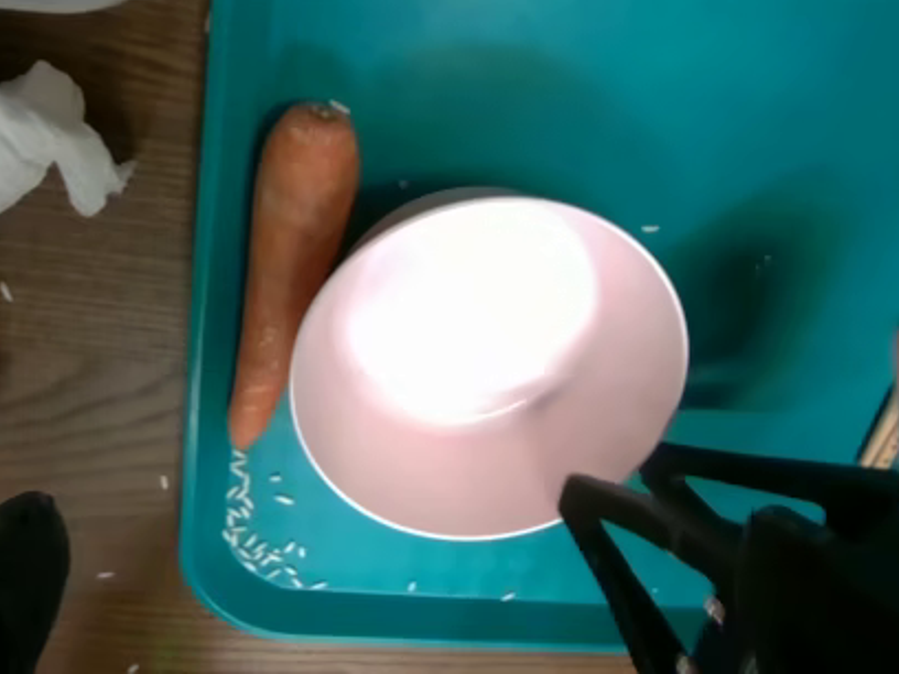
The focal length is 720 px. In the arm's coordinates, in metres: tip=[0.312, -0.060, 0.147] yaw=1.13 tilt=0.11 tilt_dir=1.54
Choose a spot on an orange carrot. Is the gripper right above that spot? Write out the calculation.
Orange carrot: pixel (307, 175)
Where the gripper would land: (357, 210)
Offset right in the picture ≈ -0.015 m
Offset up in the picture ≈ 0.015 m
Picture right, in the arm's axes = (cos(yaw), sin(yaw)) = (cos(1.13), sin(1.13)) = (0.427, 0.904)
Picture up, in the arm's axes = (-sin(yaw), cos(yaw)) = (-0.904, 0.427)
Move = offset right × picture right + offset up × picture up = -0.015 × (0.427, 0.904) + 0.015 × (-0.904, 0.427) = (-0.020, -0.007) m
Target = tip + move = (0.312, -0.060) + (-0.020, -0.007) = (0.292, -0.067) m
Distance to move = √((-0.020)² + (-0.007)²) = 0.021 m
Lined up (within 0.02 m)? 0.021 ≥ 0.02, so no
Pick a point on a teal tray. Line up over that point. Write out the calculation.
Teal tray: pixel (728, 60)
Where the gripper would land: (357, 210)
Offset right in the picture ≈ 0.118 m
Offset up in the picture ≈ 0.042 m
Picture right, in the arm's axes = (cos(yaw), sin(yaw)) = (cos(1.13), sin(1.13)) = (0.427, 0.904)
Picture up, in the arm's axes = (-sin(yaw), cos(yaw)) = (-0.904, 0.427)
Move = offset right × picture right + offset up × picture up = 0.118 × (0.427, 0.904) + 0.042 × (-0.904, 0.427) = (0.012, 0.125) m
Target = tip + move = (0.312, -0.060) + (0.012, 0.125) = (0.324, 0.065) m
Distance to move = √(0.012² + 0.125²) = 0.126 m
Lined up before moving (within 0.02 m)? 0.126 ≥ 0.02, so no
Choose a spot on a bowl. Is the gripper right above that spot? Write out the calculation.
Bowl: pixel (488, 357)
Where the gripper would land: (357, 210)
Offset right in the picture ≈ 0.046 m
Offset up in the picture ≈ -0.059 m
Picture right, in the arm's axes = (cos(yaw), sin(yaw)) = (cos(1.13), sin(1.13)) = (0.427, 0.904)
Picture up, in the arm's axes = (-sin(yaw), cos(yaw)) = (-0.904, 0.427)
Move = offset right × picture right + offset up × picture up = 0.046 × (0.427, 0.904) + (-0.059) × (-0.904, 0.427) = (0.073, 0.016) m
Target = tip + move = (0.312, -0.060) + (0.073, 0.016) = (0.385, -0.044) m
Distance to move = √(0.073² + 0.016²) = 0.075 m
Lined up (within 0.02 m)? 0.075 ≥ 0.02, so no
